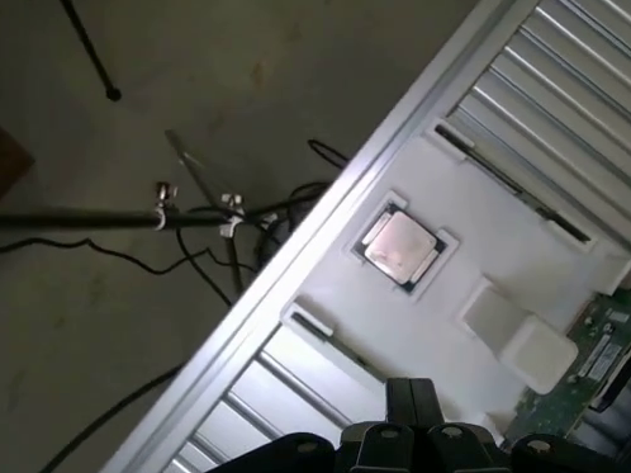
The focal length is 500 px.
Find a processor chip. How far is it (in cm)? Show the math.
Pixel: (397, 244)
Opposite edges: (373, 226), (427, 268)
Apparent span = √((427 - 373)² + (268 - 226)²) = 68 px
Actual span ≈ 4.9 cm
Distance from the camera = focal length · actual span / apparent span = 500 · 4.9 / 68 = 36.0 cm
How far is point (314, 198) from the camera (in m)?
1.112
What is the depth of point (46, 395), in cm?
122.7
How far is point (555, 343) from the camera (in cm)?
22.6
